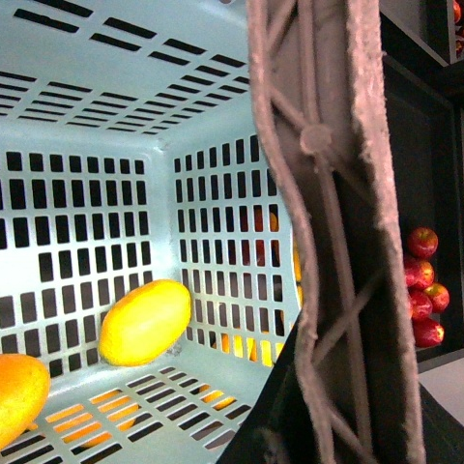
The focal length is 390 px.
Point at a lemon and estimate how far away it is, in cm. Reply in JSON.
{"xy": [144, 321], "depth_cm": 30.6}
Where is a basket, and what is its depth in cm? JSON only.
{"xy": [67, 116], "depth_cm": 26.6}
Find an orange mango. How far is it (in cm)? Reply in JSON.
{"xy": [10, 401], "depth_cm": 22.9}
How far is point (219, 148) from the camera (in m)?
0.306
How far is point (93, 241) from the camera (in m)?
0.310
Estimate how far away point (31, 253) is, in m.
0.280
